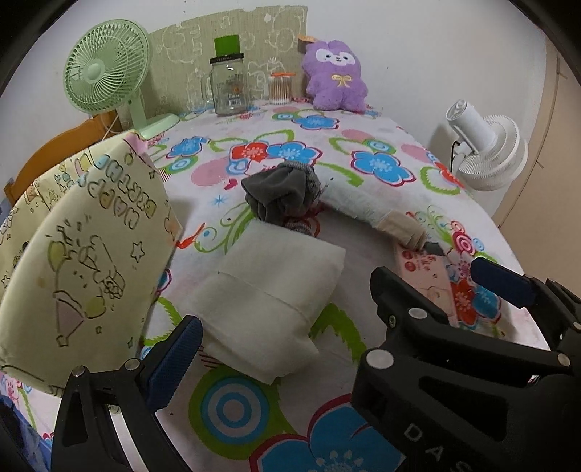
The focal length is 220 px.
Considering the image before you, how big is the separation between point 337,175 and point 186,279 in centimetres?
17.8

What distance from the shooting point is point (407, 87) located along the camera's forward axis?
45.6 centimetres

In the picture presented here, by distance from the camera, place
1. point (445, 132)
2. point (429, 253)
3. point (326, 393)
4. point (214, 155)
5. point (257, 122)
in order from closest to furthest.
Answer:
point (326, 393)
point (429, 253)
point (214, 155)
point (257, 122)
point (445, 132)

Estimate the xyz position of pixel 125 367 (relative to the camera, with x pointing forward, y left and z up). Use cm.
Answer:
(6.0, 6.5, -4.4)

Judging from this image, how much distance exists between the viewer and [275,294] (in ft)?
0.361

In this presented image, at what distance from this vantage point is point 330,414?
9.3cm

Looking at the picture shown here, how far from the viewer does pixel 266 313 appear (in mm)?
104

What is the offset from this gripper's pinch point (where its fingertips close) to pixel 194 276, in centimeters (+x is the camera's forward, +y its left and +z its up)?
(1.8, 7.0, 1.8)

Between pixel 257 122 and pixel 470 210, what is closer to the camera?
pixel 470 210

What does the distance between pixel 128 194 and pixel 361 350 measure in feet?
0.531

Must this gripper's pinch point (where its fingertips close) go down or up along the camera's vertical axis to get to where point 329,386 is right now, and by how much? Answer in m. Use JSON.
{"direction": "down", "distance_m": 0.035}

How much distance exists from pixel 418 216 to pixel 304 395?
0.583ft

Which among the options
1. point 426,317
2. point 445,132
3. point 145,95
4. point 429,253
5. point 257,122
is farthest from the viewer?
point 445,132

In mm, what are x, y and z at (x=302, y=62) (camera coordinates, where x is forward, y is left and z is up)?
(375, -22, 443)

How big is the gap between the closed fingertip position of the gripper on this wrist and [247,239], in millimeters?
54

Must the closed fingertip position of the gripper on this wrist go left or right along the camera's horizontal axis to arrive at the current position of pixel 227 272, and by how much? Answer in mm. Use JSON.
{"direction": "left", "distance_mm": 37}

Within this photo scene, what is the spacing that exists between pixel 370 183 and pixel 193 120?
42.5cm

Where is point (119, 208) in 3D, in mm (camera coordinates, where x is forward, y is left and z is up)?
(94, 95, 25)

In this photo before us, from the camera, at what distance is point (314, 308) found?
0.362ft

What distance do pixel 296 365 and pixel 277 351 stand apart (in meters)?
0.013

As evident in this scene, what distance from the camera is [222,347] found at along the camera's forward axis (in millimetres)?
99

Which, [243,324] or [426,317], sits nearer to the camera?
[426,317]

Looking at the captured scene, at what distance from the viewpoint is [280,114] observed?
374mm

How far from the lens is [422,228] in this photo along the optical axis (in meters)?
0.148

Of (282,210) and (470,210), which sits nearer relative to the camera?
(282,210)

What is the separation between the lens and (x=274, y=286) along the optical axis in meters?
0.113

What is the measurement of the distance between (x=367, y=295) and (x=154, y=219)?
0.494 feet
